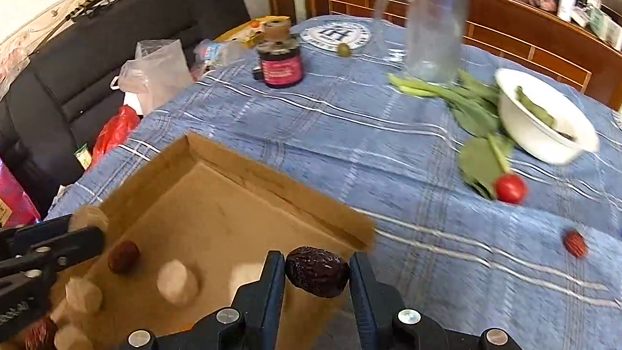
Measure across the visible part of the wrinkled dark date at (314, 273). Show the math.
Physical span: about 2.0 cm
Edge pixels: (308, 294), (323, 249)
Apparent span = sqrt((323 - 308)^2 + (294 - 249)^2) = 47 px
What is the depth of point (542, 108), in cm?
27.2
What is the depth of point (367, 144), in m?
0.288
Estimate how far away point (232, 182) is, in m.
0.267
